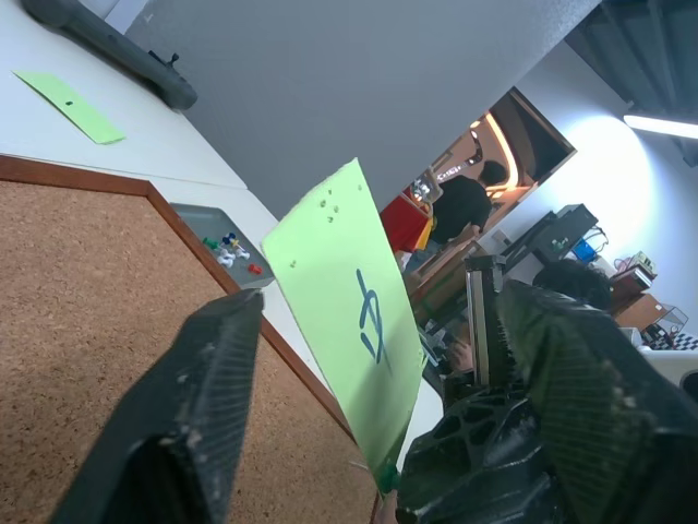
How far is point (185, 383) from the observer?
6.4 cm

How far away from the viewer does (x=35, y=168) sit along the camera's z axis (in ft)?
0.760

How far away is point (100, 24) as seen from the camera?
488mm

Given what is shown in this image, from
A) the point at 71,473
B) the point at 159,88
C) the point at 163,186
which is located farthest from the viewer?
the point at 159,88

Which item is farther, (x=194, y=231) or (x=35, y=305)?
(x=194, y=231)

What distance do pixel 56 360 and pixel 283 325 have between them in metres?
0.225

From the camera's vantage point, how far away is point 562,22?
74.3cm

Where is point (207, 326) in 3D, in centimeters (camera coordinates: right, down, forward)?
(-2.6, 1.1, 7.8)

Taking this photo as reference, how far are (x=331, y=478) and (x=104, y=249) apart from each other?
18.0 centimetres

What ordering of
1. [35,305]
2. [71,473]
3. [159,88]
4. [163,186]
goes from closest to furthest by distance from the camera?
[71,473] < [35,305] < [163,186] < [159,88]

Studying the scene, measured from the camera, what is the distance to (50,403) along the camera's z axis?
149 mm

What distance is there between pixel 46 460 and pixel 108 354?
0.181ft

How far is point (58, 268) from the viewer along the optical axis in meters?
0.196

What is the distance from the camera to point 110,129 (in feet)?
1.285

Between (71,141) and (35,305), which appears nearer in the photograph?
(35,305)

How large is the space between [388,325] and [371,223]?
3.4cm

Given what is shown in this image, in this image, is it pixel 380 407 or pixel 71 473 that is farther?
pixel 71 473

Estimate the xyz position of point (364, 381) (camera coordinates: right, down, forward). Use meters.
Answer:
(0.004, 0.030, 0.109)

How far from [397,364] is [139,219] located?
0.736 feet

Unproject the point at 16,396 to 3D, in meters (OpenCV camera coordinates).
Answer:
(-0.111, 0.044, 0.141)

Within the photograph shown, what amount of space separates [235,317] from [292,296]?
0.013 metres

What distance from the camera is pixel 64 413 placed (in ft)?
0.491

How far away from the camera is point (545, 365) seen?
81 millimetres
